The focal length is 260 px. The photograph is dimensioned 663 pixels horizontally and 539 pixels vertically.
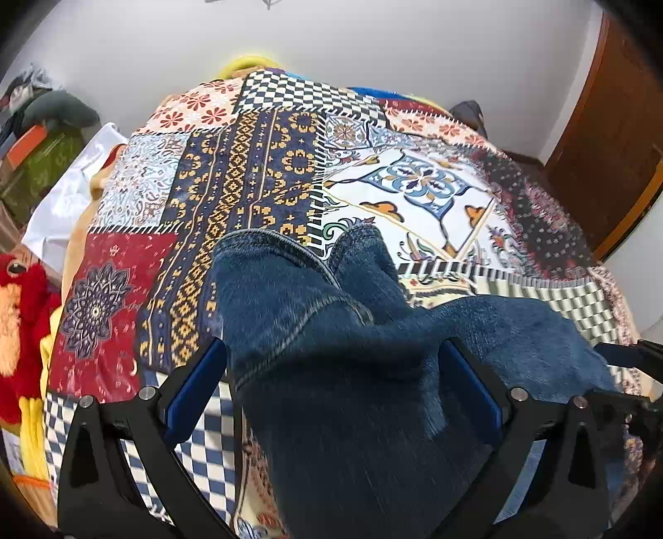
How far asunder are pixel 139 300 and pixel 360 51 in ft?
3.975

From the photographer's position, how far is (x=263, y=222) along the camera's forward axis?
22.0cm

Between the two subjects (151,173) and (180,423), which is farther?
(151,173)

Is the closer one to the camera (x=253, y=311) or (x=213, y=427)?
(x=253, y=311)

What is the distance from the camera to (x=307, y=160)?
0.935ft

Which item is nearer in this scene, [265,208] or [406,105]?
[265,208]

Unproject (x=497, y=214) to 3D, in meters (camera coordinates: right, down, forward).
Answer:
(0.176, -0.055, 0.219)

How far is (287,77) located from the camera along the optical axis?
13.55 inches

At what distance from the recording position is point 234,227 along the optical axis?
222mm

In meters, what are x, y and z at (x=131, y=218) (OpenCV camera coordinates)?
(-0.241, -0.059, 0.236)

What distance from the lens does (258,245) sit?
4.84 inches

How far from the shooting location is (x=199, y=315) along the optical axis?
0.554ft

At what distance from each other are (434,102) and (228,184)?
131.0 centimetres

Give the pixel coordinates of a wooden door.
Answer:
(613, 125)

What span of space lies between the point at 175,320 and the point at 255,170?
0.185 m

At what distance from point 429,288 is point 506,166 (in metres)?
0.317

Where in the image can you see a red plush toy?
(21, 332)

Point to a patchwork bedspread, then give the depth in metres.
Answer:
[257,174], 0.267 metres

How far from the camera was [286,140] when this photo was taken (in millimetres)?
288

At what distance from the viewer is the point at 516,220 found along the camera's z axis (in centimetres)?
23.0
